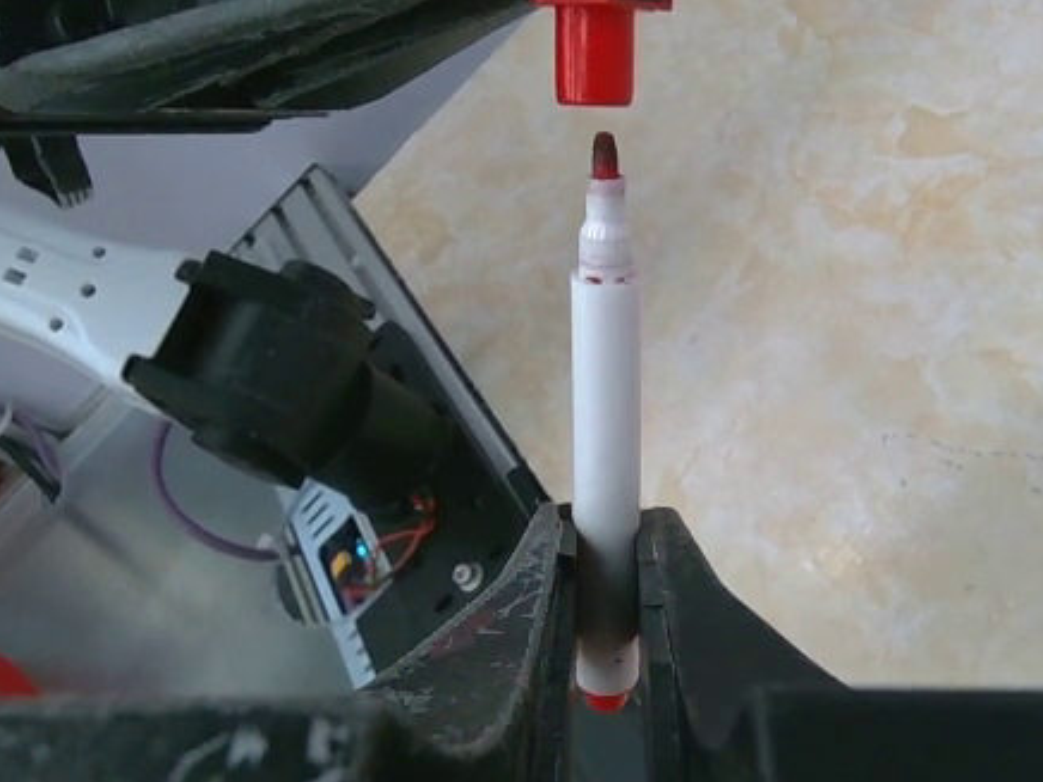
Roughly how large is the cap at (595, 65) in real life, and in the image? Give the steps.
True size ≈ 1.0 cm
Opposite edges: (595, 5), (595, 106)
Size in pixels = 106 - 5 = 101 px
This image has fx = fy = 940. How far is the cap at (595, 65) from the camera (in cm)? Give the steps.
Distance from the camera = focal length × true size / size in pixels = 940 × 1.0 / 101 = 9.3 cm
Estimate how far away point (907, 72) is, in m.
0.445
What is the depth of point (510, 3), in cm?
11.6
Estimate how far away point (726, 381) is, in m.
0.422
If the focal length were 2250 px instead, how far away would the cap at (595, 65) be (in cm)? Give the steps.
Distance from the camera = focal length × true size / size in pixels = 2250 × 1.0 / 101 = 22.3 cm
